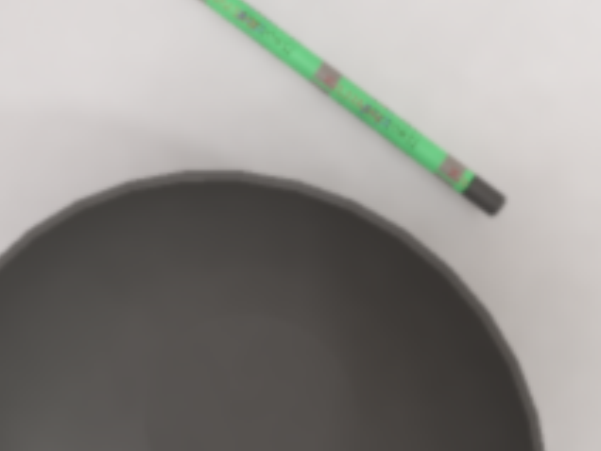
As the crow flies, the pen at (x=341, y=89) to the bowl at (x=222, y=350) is 10.4 centimeters.
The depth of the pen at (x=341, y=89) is 28.3 centimeters.
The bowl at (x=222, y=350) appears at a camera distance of 30.9 centimeters.
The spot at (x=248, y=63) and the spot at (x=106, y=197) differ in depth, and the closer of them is the spot at (x=106, y=197).
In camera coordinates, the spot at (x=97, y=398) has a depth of 31.5 centimeters.
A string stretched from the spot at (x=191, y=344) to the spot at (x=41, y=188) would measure 7.9 centimeters.
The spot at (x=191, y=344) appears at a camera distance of 31.0 centimeters.
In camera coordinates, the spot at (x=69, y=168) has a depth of 30.8 centimeters.
